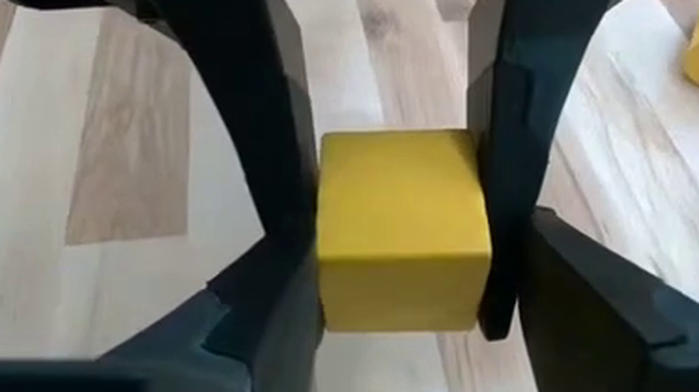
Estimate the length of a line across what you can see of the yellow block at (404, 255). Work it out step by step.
Physical size ≈ 3.7 cm
Endpoints: (402, 133), (406, 329)
Size in pixels = √((406 - 402)² + (329 - 133)²) = 196 px
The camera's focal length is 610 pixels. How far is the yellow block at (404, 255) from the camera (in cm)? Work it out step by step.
Distance from the camera = focal length × physical size / size in pixels = 610 × 3.7 / 196 = 11.5 cm
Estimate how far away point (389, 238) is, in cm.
10.4
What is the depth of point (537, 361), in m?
0.089
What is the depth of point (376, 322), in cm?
11.4
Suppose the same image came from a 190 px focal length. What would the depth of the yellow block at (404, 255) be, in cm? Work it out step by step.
Distance from the camera = focal length × physical size / size in pixels = 190 × 3.7 / 196 = 3.6 cm
